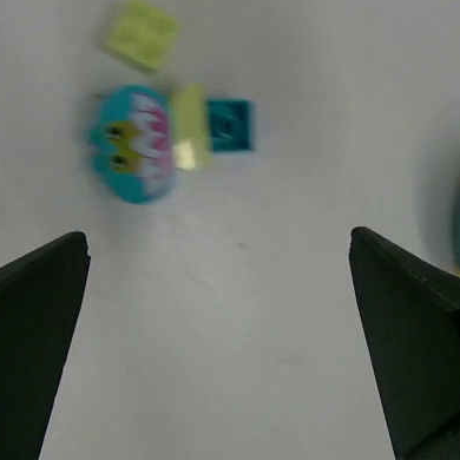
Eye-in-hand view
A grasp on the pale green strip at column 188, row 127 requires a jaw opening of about 19 mm.
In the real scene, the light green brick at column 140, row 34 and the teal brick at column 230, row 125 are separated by 73 mm, point to point.
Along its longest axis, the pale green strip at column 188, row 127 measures 46 mm.
